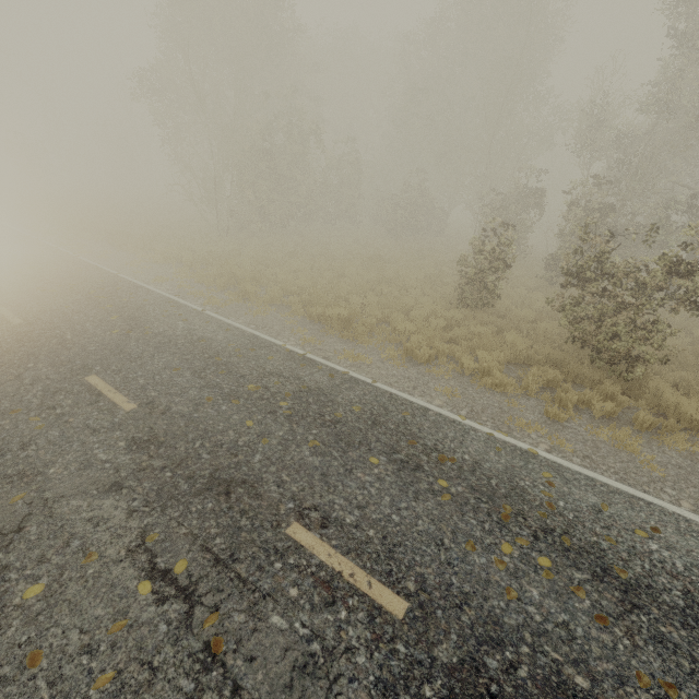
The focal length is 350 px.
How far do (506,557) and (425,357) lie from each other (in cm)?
494

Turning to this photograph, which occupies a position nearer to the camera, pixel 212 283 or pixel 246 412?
pixel 246 412

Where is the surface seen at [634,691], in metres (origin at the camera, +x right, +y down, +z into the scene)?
(2.45, 2.95, 3.01)

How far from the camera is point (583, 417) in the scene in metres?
7.18

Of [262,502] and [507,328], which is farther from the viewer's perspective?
[507,328]

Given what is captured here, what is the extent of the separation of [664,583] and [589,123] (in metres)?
19.8

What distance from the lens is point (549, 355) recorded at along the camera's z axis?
30.7 ft

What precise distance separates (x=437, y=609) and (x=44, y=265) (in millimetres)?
15479

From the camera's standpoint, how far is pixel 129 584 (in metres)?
3.42

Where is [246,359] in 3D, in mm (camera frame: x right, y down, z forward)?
(-2252, 226, 7625)

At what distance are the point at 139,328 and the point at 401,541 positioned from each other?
771 centimetres

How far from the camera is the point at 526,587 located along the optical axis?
373 cm

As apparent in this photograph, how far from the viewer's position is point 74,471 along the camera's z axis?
4559 mm

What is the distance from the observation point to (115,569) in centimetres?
354

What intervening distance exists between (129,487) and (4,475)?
1.59m

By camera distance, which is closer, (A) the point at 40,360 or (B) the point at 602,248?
(A) the point at 40,360

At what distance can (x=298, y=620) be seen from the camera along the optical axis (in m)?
3.27

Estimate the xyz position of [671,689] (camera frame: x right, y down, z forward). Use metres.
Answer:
(2.79, 2.95, 3.04)

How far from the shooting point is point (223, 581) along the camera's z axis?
11.5 ft

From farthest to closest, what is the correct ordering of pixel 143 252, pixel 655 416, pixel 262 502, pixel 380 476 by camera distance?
pixel 143 252
pixel 655 416
pixel 380 476
pixel 262 502

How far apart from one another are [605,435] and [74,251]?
63.8 ft

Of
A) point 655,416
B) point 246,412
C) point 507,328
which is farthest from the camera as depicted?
point 507,328
